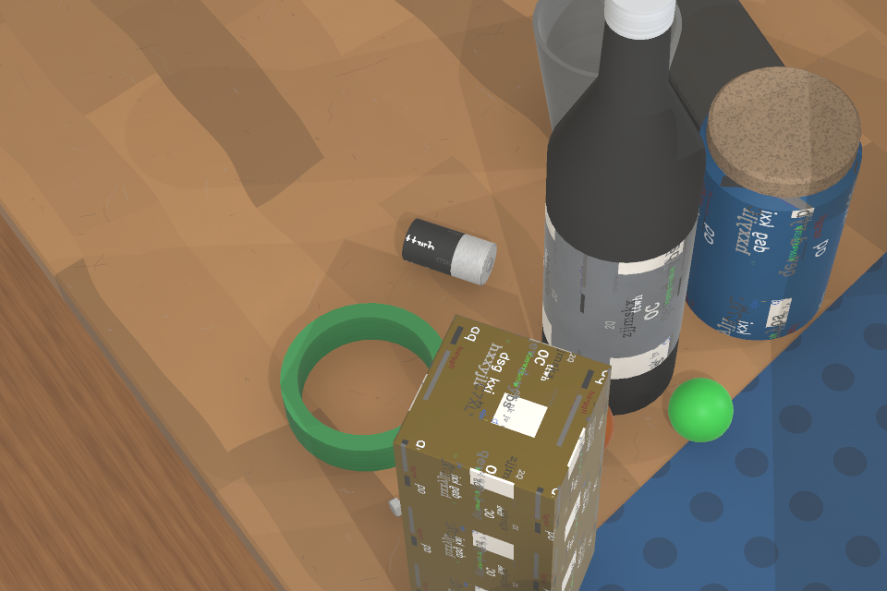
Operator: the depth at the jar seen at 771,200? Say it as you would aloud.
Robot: eighty-six centimetres
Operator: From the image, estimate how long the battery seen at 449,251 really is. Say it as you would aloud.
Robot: five centimetres
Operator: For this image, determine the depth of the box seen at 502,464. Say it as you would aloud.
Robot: seventy-one centimetres
